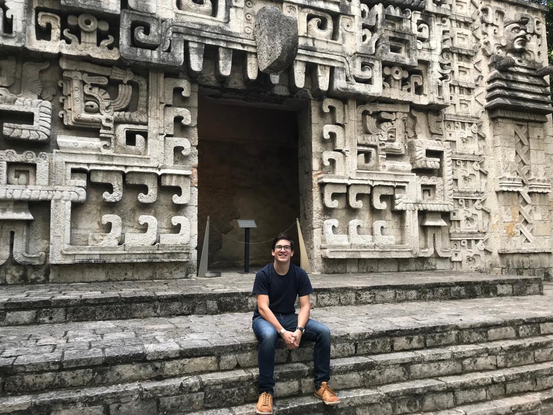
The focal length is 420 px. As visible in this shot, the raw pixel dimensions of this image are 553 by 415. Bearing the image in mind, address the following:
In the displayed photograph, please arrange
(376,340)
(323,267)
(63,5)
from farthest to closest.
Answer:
(323,267), (63,5), (376,340)

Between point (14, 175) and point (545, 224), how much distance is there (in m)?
8.84

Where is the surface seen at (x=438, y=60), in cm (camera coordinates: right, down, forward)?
(291, -265, 747)

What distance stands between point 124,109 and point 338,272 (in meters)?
3.99

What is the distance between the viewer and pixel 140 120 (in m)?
5.73

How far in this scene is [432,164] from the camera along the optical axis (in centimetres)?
725

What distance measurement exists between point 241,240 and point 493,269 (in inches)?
192

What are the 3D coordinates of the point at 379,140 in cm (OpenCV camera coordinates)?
(175, -113, 705)

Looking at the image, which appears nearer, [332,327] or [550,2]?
[332,327]

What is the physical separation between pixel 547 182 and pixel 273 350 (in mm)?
7513

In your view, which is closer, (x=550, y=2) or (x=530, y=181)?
(x=530, y=181)

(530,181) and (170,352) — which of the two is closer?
(170,352)

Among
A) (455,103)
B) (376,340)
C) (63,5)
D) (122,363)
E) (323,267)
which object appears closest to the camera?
(122,363)

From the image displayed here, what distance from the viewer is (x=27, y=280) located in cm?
504

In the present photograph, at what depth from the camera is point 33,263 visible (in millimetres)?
5023

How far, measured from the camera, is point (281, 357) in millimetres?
3201

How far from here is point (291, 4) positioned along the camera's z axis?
6477 mm

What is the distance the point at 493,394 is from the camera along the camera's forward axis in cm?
349

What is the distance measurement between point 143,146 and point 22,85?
1642 millimetres

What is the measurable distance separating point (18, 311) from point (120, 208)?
2.04 m

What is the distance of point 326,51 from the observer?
6523 millimetres

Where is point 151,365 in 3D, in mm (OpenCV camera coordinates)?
(-865, 1095, 2875)

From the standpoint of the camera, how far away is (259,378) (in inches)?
111
